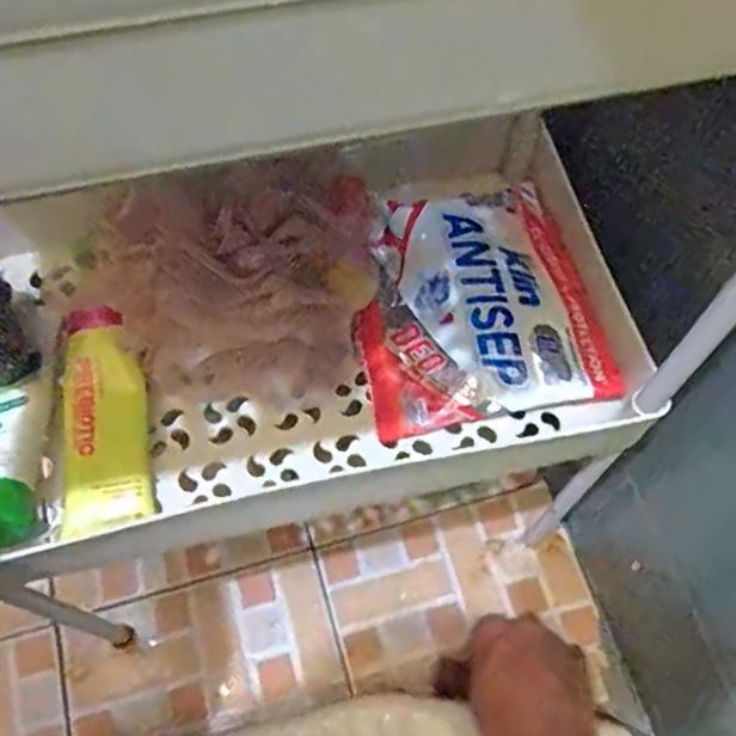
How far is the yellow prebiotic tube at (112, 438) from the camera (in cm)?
37.7
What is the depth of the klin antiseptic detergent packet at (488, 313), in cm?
41.1
